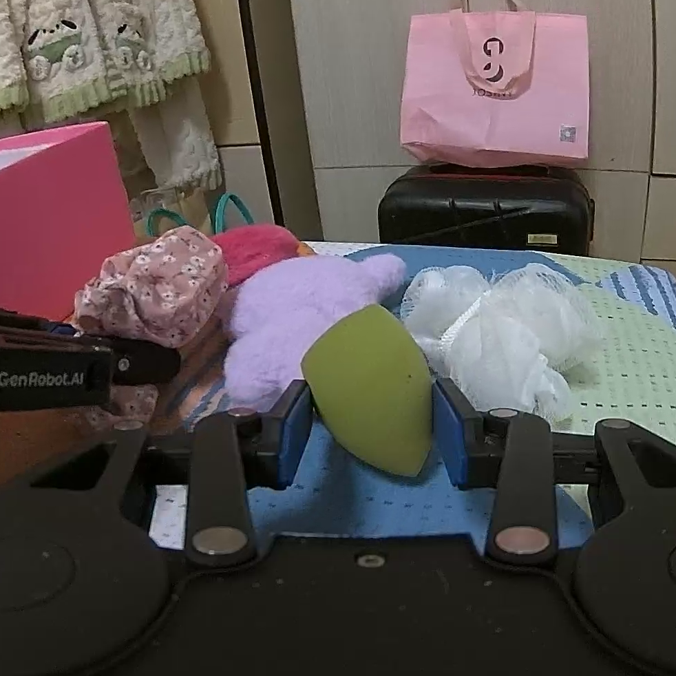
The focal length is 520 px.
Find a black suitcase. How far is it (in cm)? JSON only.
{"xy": [527, 206], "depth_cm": 76.2}
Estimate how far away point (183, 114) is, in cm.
113.6
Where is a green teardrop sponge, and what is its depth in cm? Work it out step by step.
Pixel: (367, 371)
Edges: (330, 431), (426, 363)
Size in the image = sqrt((426 - 330)^2 + (431 - 363)^2) = 118 px
True size: about 3.3 cm
Depth = focal length * true size / size in the image = 520 * 3.3 / 118 = 14.5 cm
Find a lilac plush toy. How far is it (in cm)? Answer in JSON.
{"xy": [290, 302], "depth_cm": 22.2}
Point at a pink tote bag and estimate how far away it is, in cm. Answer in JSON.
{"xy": [497, 88], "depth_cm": 77.7}
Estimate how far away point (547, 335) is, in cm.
17.1
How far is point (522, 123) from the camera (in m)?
0.769
